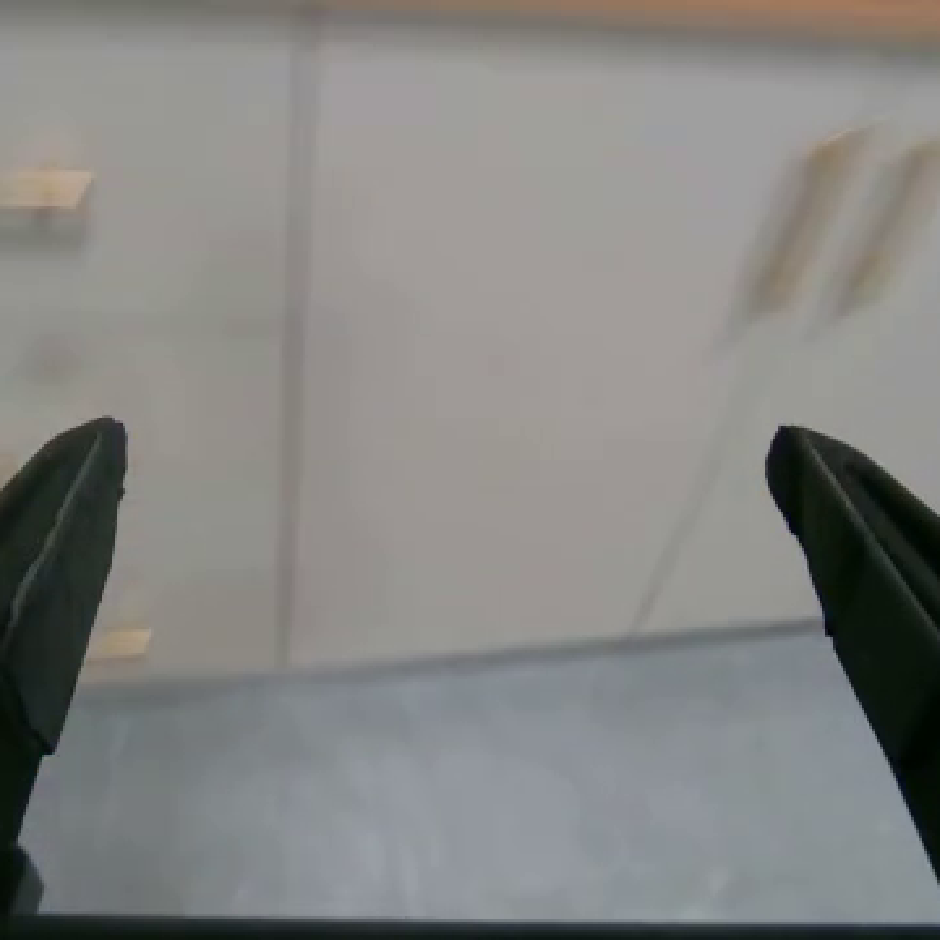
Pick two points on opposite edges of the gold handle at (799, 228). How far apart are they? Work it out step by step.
Actual span ≈ 15.4 cm
Edge pixels: (763, 312), (843, 130)
Span in pixels = √((843 - 763)² + (312 - 130)²) = 199 px
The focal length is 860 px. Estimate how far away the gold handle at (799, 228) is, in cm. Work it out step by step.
Depth = focal length × actual span / span in pixels = 860 × 15.4 / 199 = 66.6 cm
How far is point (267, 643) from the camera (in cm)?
91.1
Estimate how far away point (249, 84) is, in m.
0.50
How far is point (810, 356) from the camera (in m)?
0.78
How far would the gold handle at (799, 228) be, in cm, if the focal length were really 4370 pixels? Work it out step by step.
Depth = focal length × actual span / span in pixels = 4370 × 15.4 / 199 = 338.2 cm
